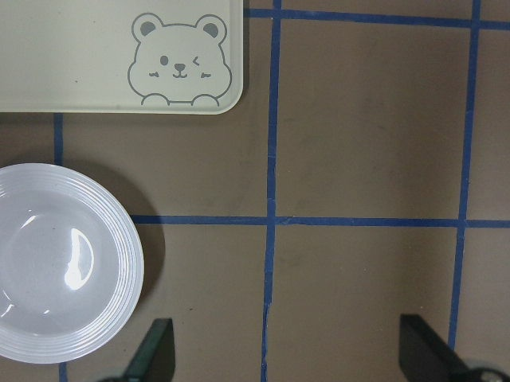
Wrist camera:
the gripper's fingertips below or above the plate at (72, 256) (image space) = below
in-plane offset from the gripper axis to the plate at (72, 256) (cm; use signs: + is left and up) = +22.6, -4.8
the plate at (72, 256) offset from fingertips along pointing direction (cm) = 26.3
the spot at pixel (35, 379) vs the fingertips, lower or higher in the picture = lower
